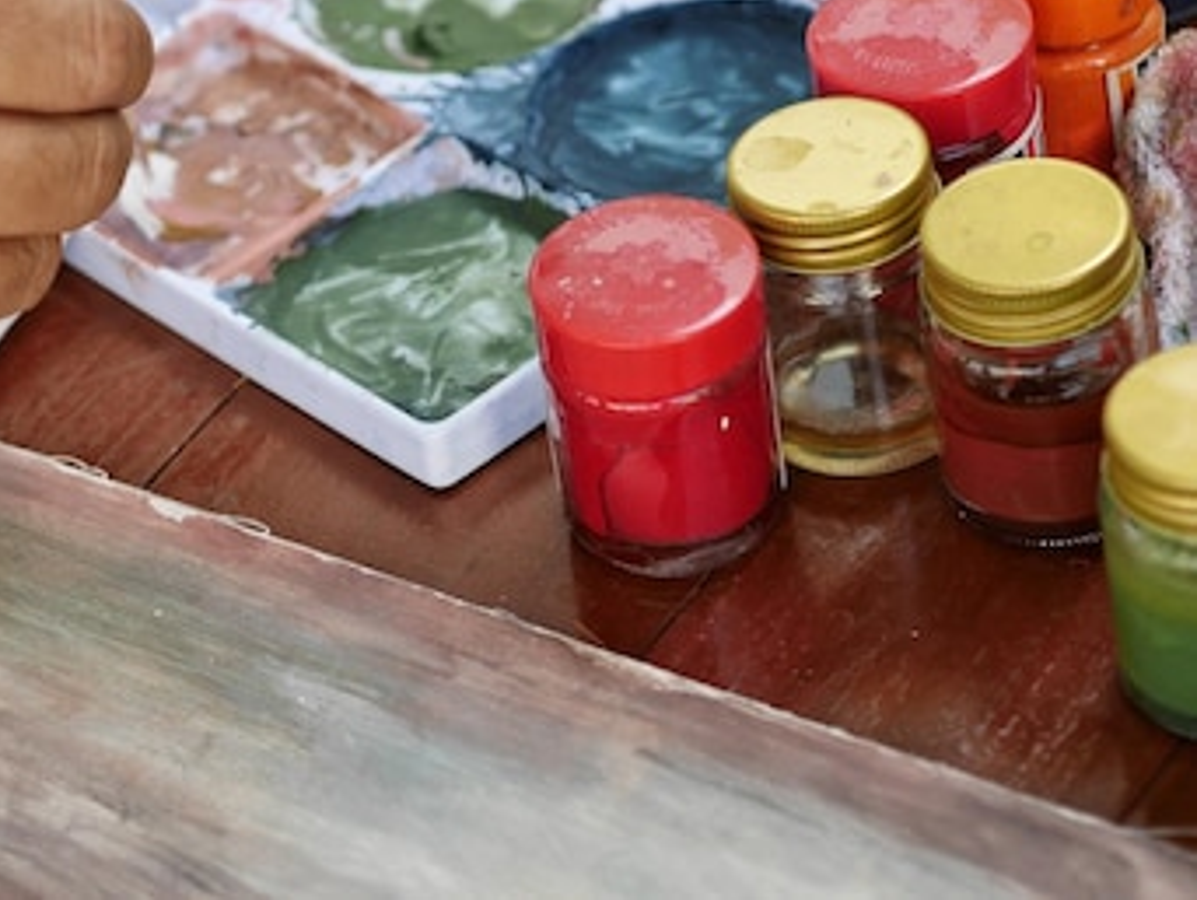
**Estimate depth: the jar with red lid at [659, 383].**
It's about 28.9 inches away.

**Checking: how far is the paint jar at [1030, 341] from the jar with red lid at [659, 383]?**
Estimated: 2.3 inches.

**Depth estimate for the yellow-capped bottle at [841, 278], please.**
Its depth is about 29.7 inches.

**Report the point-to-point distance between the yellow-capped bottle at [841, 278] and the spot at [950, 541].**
approx 1.8 inches

